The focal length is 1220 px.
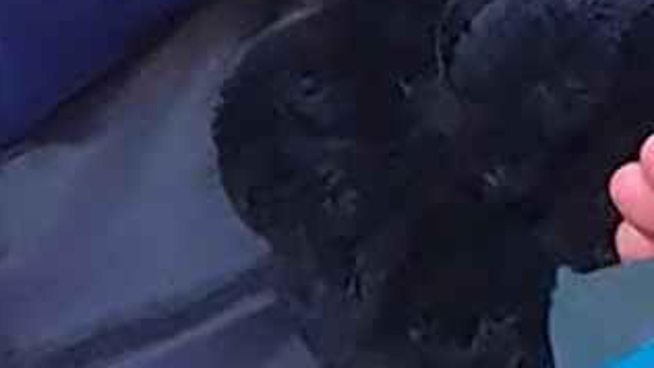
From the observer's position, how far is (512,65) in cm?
31.5

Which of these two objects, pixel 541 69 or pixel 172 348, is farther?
pixel 172 348

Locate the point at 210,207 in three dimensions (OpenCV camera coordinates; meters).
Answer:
(-0.035, 0.007, 0.366)

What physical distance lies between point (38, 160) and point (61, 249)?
30 mm

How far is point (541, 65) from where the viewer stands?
312mm

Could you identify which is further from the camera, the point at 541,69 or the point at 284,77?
the point at 284,77

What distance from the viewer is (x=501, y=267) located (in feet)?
1.09

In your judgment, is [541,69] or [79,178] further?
[79,178]

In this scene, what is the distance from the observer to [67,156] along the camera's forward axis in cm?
37.9

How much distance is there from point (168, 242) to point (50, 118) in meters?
0.06

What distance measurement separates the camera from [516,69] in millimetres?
314

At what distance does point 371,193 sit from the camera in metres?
0.33

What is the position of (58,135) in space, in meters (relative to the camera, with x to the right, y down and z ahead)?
(-0.082, -0.015, 0.380)

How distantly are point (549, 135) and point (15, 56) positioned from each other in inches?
6.16

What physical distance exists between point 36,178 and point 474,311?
0.14m

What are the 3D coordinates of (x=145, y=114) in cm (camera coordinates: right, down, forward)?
(-5.6, -2.1, 37.9)

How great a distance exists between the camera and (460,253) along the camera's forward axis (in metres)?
0.33

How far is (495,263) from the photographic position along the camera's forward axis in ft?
1.09

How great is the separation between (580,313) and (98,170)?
0.15 m

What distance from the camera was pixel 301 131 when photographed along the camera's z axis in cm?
33.7
